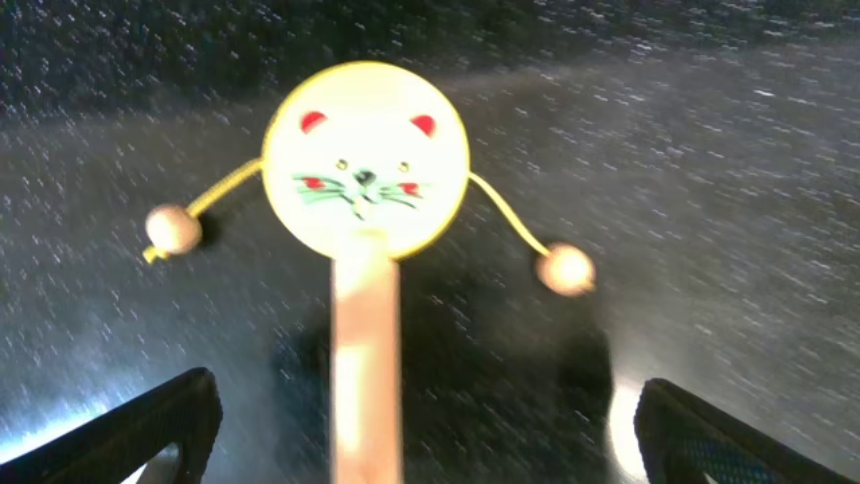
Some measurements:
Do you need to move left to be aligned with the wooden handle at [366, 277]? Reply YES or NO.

YES

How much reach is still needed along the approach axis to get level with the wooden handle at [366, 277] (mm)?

Approximately 20 mm

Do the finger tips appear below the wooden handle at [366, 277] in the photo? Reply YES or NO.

YES

